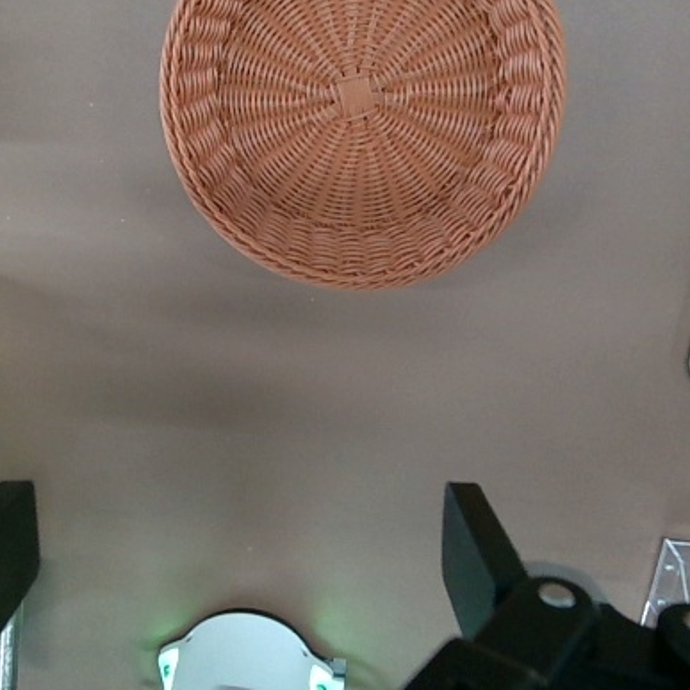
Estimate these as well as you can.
the round reddish-brown basket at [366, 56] left or right of hand - Right.
gripper advance to level with the round reddish-brown basket - 0.40 m.
